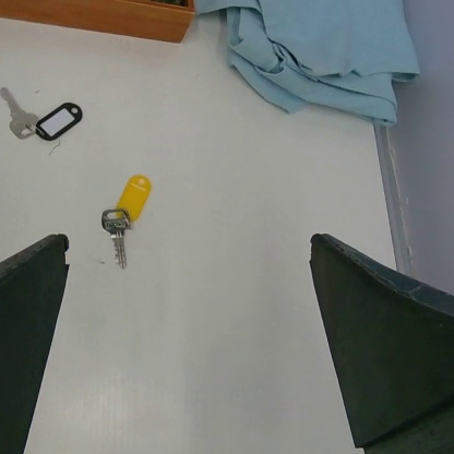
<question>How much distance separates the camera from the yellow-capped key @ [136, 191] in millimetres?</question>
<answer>390 mm.</answer>
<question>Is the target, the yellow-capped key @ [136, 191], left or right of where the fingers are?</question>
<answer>Left.</answer>
